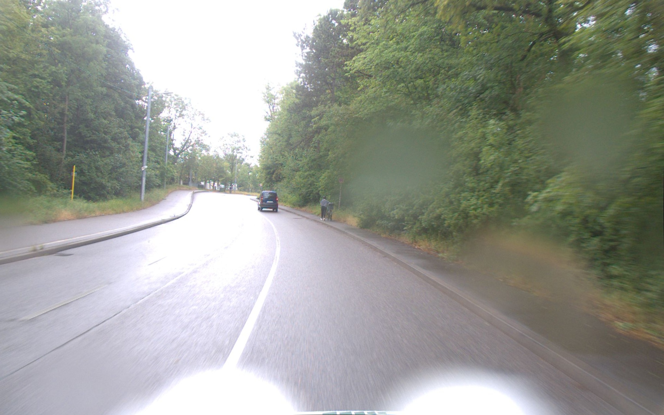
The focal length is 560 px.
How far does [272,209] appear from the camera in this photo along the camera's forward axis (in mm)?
50869

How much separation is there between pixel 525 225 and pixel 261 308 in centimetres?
661

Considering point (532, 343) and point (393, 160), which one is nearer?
point (532, 343)

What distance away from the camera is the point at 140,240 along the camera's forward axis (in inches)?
758

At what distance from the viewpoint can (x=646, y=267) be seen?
7824 mm

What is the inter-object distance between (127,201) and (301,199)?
24802 mm

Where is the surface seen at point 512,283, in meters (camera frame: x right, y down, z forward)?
(3.14, 1.36, 10.04)

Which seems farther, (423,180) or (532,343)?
(423,180)

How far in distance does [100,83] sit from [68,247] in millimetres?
30317

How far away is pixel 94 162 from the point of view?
3855 centimetres

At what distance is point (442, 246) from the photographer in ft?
55.3

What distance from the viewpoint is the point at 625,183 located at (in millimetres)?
6265

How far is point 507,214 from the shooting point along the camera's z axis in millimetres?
12554

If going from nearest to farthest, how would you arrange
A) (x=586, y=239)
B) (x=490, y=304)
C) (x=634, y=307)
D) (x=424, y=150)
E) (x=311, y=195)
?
(x=634, y=307) < (x=490, y=304) < (x=586, y=239) < (x=424, y=150) < (x=311, y=195)

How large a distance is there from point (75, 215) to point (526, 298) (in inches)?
870

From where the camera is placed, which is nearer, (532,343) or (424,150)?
(532,343)

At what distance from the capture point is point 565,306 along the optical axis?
7735 millimetres

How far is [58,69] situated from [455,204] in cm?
2484

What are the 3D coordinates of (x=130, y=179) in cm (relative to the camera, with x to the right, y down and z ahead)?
(-1597, -181, 4300)

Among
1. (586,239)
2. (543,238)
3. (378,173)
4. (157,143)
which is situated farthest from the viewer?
(157,143)

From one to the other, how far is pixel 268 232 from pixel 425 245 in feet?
34.2

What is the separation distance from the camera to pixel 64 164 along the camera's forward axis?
3435 cm

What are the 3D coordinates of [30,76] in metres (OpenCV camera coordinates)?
(-16.05, -6.36, 29.19)
